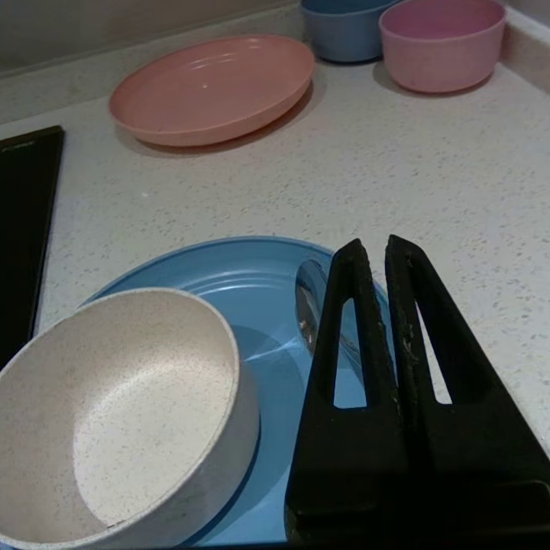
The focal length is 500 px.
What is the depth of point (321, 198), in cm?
39.6
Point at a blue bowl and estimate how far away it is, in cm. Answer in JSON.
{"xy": [354, 29], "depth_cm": 51.4}
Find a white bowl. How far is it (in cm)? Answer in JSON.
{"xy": [113, 430], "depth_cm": 25.3}
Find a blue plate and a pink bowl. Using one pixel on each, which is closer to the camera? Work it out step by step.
Blue plate: pixel (235, 270), depth ≈ 32.3 cm
Pink bowl: pixel (428, 58), depth ≈ 45.6 cm
Depths: 32.3 < 45.6
Closer to the camera: blue plate
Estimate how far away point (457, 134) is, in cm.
44.0
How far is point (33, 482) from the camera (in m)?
0.221
